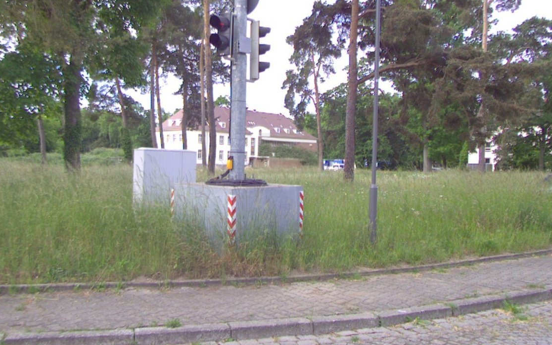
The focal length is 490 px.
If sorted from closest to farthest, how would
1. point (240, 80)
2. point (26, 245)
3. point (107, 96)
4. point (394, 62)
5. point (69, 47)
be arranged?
point (26, 245) → point (240, 80) → point (69, 47) → point (394, 62) → point (107, 96)

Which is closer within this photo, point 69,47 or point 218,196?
point 218,196

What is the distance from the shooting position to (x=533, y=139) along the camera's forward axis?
2828 inches

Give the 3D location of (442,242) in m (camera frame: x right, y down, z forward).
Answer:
(2.60, 1.06, 8.05)

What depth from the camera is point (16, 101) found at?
1543 cm

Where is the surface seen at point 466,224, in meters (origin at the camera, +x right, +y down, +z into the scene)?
(3.29, 0.88, 8.97)

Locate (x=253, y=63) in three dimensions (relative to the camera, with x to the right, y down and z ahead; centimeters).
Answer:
(-35, -157, 731)

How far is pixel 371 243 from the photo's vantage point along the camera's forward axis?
712 centimetres

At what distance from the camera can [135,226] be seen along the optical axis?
6365 millimetres

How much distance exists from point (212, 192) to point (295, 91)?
222 ft

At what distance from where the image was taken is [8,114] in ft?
58.1

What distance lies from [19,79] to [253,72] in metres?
14.8

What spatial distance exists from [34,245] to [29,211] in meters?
0.80

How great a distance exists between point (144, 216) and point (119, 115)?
57.4 m

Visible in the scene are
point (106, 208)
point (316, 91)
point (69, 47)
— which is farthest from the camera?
point (316, 91)

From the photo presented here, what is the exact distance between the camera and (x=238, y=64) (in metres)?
7.09

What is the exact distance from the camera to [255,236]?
626 cm

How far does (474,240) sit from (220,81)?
53.0m

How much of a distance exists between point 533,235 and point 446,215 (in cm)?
156

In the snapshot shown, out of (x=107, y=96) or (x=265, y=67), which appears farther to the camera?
(x=107, y=96)

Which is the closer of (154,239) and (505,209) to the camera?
(154,239)

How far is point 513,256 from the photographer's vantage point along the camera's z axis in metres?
8.38

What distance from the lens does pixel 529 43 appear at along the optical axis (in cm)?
6073
